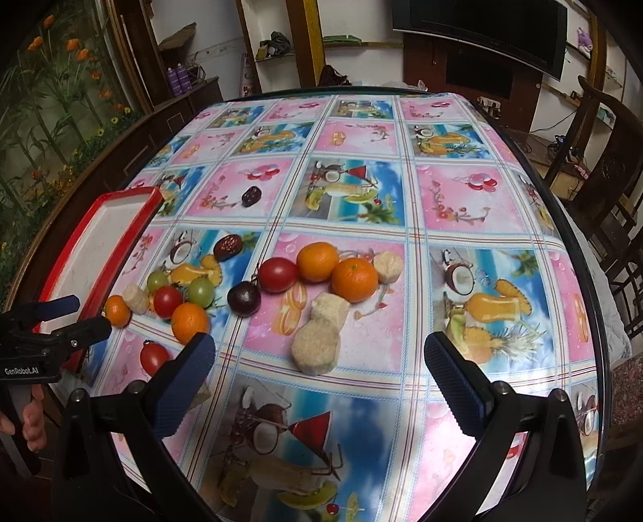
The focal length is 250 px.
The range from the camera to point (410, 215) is 245 mm.
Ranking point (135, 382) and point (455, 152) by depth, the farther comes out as point (455, 152).
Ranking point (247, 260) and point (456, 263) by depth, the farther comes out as point (247, 260).
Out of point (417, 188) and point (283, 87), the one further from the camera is point (283, 87).
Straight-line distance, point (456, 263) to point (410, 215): 73 mm.
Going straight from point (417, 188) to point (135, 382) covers 304 mm.
